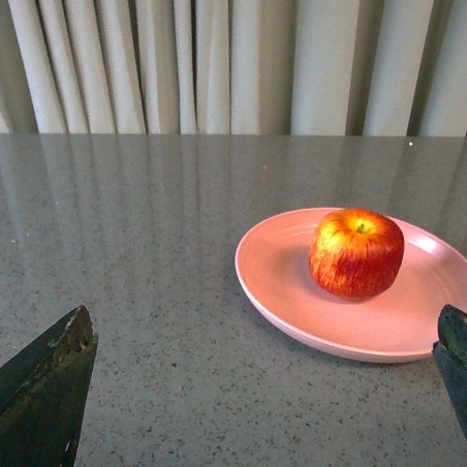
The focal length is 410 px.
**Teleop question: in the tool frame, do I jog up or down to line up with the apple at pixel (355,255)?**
Move the gripper down.

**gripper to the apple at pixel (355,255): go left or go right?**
The apple at pixel (355,255)? right.

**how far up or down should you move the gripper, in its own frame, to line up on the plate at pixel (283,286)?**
Move the gripper 14.8 centimetres down.

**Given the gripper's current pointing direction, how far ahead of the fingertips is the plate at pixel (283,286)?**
The plate at pixel (283,286): 19.6 centimetres.

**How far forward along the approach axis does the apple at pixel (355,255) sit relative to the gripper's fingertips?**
Approximately 16.6 centimetres.

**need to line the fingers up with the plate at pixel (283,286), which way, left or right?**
For the plate at pixel (283,286), it's right.

